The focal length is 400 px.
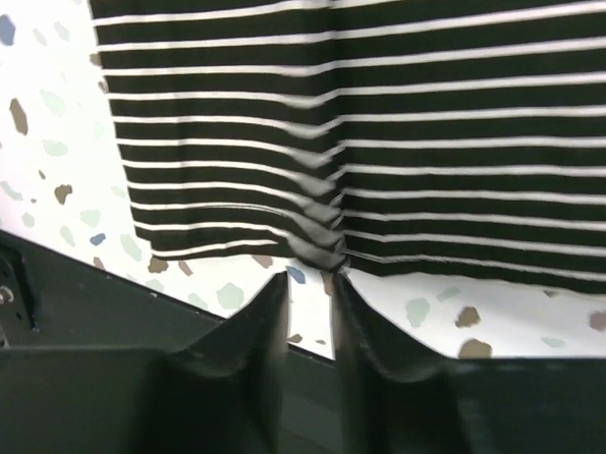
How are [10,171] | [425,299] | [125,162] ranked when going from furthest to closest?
[10,171] > [125,162] > [425,299]

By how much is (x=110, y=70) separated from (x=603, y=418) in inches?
8.03

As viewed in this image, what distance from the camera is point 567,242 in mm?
136

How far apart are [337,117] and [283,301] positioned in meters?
0.070

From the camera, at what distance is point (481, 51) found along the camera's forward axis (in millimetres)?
123

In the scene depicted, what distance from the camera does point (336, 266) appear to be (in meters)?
0.177

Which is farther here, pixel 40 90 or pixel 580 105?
pixel 40 90

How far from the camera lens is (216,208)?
0.622ft

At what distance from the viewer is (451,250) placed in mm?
155

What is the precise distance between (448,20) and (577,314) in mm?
118

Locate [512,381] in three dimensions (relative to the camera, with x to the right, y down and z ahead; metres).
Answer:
(0.017, 0.012, 0.031)

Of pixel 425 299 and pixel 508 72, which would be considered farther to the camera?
pixel 425 299

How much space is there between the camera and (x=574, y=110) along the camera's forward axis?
4.70 inches

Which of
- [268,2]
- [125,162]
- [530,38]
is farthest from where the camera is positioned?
[125,162]

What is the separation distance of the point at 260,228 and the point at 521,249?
109 mm

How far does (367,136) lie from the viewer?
5.80 inches

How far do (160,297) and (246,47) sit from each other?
0.162 meters

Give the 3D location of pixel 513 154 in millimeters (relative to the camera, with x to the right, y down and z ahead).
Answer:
(70, -24, 131)

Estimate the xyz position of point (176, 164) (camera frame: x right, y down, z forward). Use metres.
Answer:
(-0.058, -0.029, 0.185)

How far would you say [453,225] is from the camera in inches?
5.89

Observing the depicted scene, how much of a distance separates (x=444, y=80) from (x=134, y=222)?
0.171m

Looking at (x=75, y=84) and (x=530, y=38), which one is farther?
(x=75, y=84)

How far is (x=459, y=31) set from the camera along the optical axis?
123 mm
